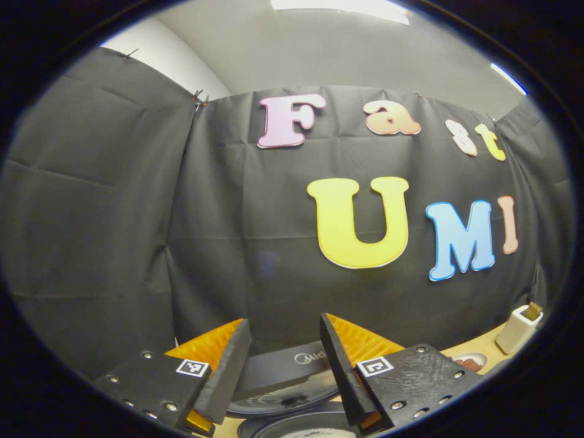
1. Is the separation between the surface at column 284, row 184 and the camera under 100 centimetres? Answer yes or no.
Yes.
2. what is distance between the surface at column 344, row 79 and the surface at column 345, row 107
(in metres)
1.486 metres.
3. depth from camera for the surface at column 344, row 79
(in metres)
1.487 metres.
